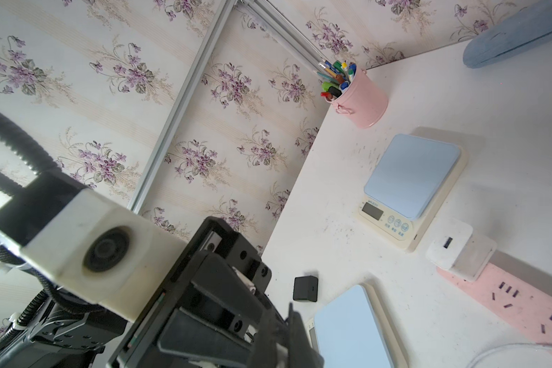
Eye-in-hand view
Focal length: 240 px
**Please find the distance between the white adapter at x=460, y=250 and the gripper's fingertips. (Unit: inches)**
~9.9 inches

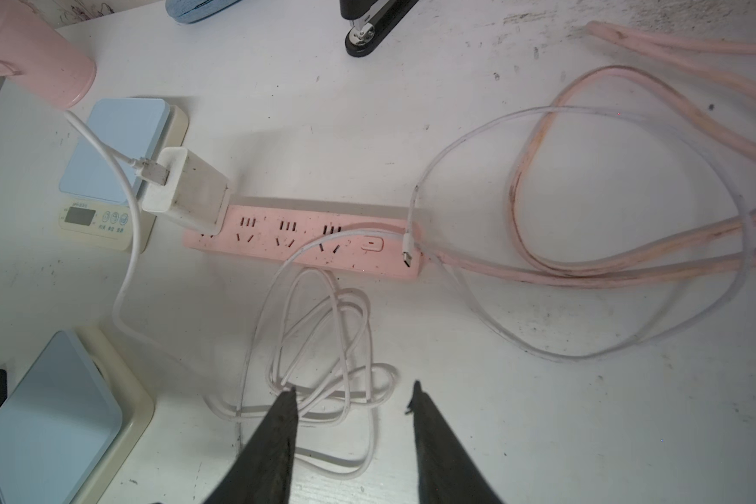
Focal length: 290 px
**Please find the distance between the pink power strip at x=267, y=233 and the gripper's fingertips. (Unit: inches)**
~7.5 inches

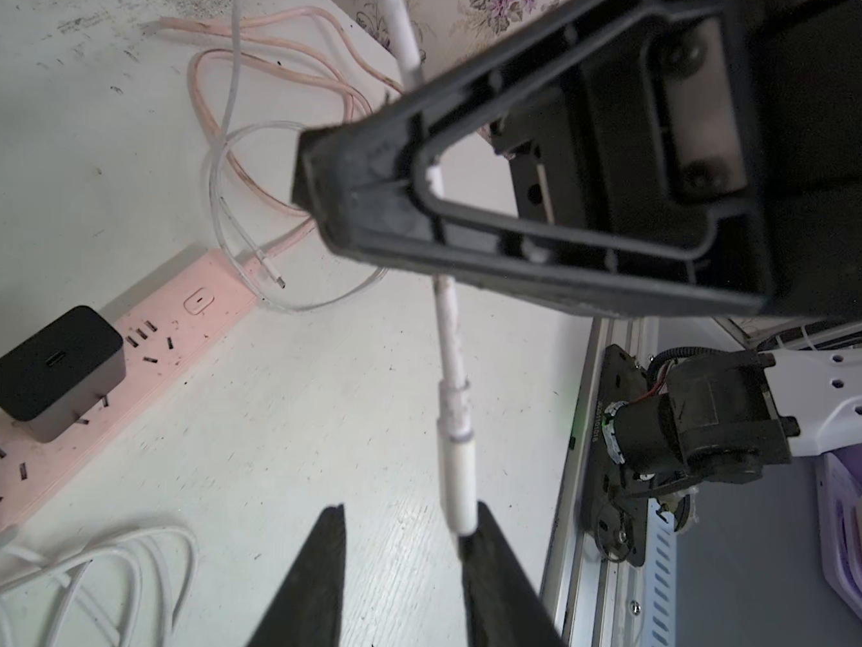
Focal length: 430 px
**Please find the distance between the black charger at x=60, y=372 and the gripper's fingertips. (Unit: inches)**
~7.0 inches

